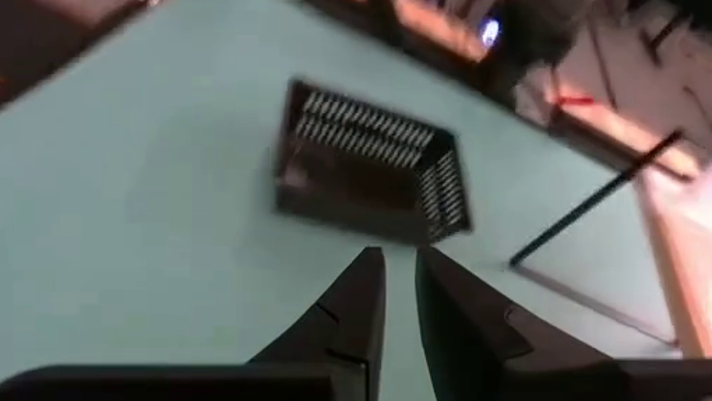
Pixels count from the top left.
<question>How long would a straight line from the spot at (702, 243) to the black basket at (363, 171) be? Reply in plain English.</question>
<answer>The 3D distance between the spot at (702, 243) and the black basket at (363, 171) comes to 9.9 inches.</answer>
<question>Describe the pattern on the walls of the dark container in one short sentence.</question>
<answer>Its walls have rows of slanted, slot-like openings.</answer>
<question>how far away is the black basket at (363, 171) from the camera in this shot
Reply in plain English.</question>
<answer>The camera sees the black basket at (363, 171) at a depth of 15.9 inches.</answer>
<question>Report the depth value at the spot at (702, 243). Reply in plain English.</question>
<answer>The estimated depth of the spot at (702, 243) from the camera is 9.4 inches.</answer>
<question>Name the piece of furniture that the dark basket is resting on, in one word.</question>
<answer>Table</answer>
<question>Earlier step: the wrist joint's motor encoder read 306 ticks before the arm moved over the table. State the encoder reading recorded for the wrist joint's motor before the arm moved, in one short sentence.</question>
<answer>The wrist joint's motor encoder read 306 ticks.</answer>
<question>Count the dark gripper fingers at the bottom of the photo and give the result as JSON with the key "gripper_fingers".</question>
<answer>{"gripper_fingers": 2}</answer>
